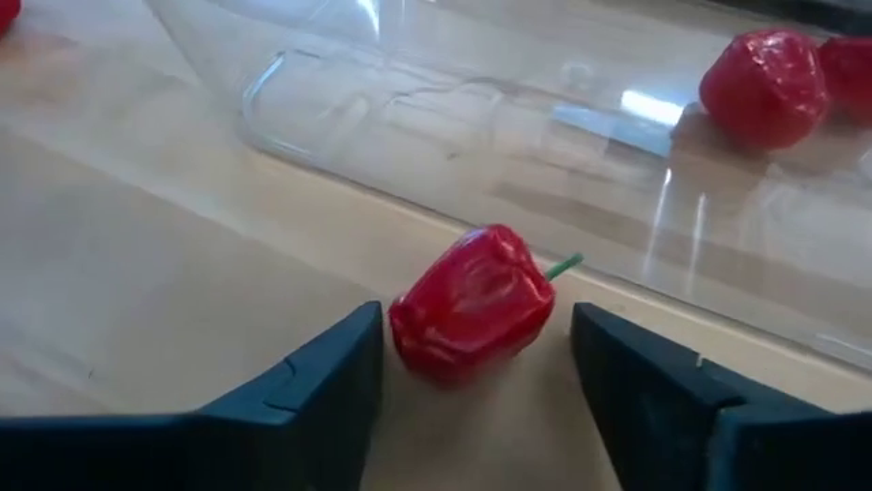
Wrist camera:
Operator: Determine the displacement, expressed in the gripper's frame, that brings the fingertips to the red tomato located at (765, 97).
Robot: Move 83 millimeters to the right, 52 millimeters up and 39 millimeters forward.
